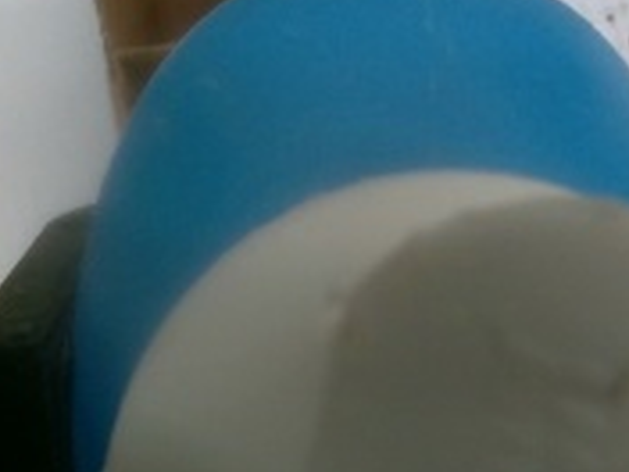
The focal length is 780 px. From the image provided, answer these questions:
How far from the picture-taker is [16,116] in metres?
0.434

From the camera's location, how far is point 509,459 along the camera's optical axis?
2.40 inches

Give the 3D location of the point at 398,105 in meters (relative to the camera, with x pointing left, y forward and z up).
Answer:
(-0.009, 0.080, 0.013)

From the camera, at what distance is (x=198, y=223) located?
3.12 inches

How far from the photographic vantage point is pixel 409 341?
62 millimetres

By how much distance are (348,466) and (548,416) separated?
1.6 cm

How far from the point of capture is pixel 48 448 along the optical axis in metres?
0.082

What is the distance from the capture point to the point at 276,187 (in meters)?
0.077

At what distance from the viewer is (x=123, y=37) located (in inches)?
11.84

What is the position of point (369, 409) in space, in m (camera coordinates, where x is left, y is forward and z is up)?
(-0.004, 0.060, -0.013)

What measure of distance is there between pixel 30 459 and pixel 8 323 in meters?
0.015

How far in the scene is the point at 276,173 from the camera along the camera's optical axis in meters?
0.078

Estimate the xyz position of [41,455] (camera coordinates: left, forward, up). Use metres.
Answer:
(0.030, 0.083, -0.024)

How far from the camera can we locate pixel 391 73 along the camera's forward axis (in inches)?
3.25
